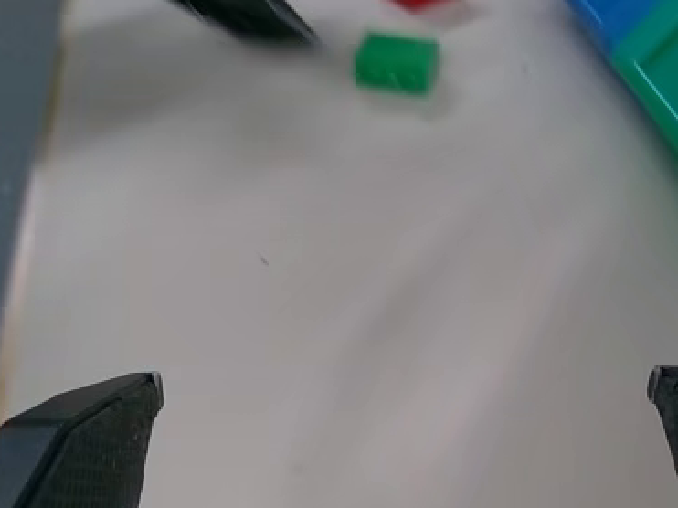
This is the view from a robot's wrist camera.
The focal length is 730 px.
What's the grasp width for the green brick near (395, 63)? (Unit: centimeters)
2.2 cm.
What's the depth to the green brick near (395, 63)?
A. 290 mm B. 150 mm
A. 290 mm
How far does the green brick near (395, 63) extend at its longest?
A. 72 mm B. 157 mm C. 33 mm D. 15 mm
C. 33 mm
